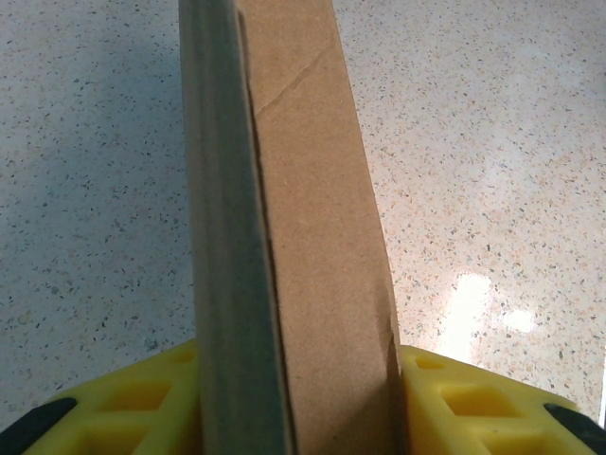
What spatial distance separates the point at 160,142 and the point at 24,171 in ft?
0.313

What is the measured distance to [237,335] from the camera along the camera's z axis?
0.062 m

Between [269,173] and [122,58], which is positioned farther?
[122,58]

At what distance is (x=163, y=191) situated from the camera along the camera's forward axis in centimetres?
26.6

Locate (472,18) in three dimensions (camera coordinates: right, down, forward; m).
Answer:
(0.174, -0.214, 0.375)

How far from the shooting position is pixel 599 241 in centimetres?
28.8

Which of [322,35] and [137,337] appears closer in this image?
[322,35]

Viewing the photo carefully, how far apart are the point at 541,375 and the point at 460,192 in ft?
0.458

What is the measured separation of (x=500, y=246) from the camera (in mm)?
277

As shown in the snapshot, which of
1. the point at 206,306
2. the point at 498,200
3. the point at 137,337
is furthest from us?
the point at 498,200

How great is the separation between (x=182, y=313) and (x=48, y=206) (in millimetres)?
122

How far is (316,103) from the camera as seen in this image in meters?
0.077

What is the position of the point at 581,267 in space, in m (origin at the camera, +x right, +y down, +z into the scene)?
(0.212, 0.031, 0.278)

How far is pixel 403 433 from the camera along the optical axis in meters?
0.057

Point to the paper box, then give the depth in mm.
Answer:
(312, 237), 68 mm

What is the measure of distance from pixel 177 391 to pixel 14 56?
35.5cm

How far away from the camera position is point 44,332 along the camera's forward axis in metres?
0.222

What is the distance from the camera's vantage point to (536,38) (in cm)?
37.3
